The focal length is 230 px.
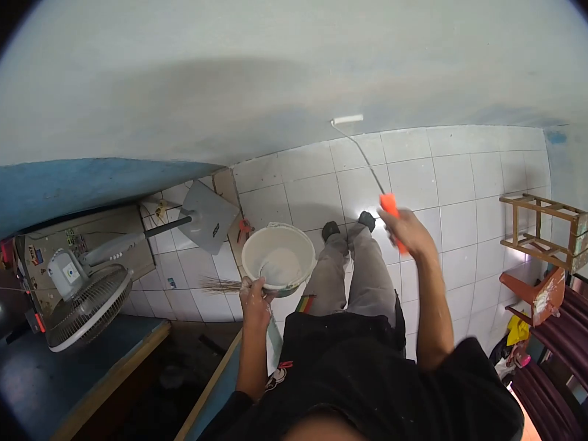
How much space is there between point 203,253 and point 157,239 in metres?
0.390

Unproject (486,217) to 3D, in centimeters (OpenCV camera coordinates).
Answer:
(118.5, -2.8, 102.0)

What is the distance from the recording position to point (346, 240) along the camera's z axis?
3.935ft

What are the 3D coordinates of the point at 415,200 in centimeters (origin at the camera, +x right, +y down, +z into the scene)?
(66.6, -11.3, 111.6)

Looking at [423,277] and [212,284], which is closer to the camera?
[423,277]

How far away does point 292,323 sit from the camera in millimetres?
495

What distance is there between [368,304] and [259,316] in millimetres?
273

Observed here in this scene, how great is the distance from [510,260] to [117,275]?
2.143 metres

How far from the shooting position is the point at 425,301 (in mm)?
352

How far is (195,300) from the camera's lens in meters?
1.401

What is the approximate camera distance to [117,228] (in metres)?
1.061

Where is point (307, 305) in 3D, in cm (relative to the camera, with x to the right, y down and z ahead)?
(3.2, 21.3, 54.0)

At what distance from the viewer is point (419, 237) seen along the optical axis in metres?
0.365

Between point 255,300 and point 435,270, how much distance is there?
36.6 cm

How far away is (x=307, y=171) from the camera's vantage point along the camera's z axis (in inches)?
47.25

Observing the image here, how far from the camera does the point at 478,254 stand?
1.080 meters

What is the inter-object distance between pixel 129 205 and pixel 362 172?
141.7 cm

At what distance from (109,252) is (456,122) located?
1691mm

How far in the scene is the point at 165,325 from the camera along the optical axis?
4.770ft
